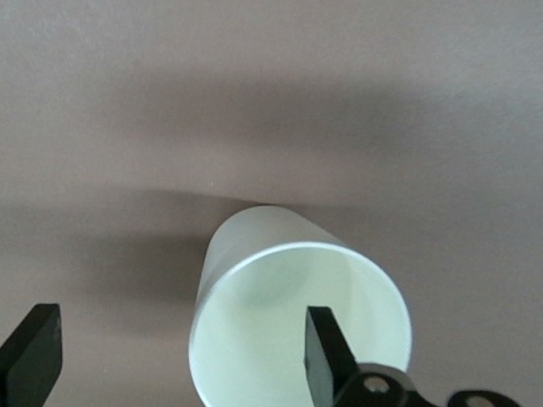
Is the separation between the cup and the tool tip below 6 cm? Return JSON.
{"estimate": false}
